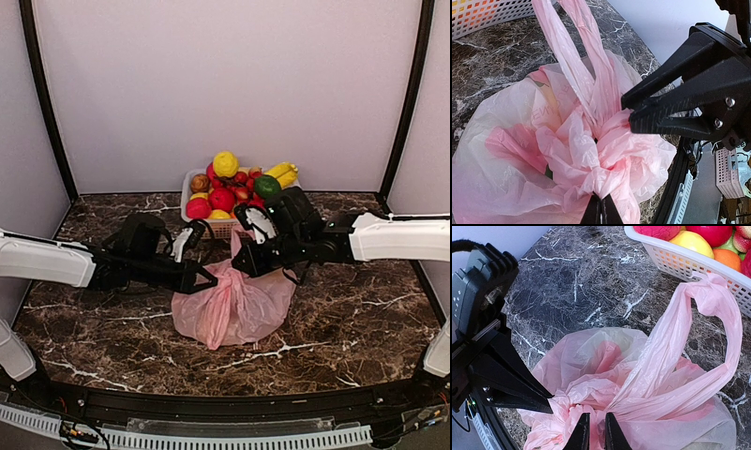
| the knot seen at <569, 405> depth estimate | 4.6 inches |
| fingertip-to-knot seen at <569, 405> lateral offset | 0.9 inches left |
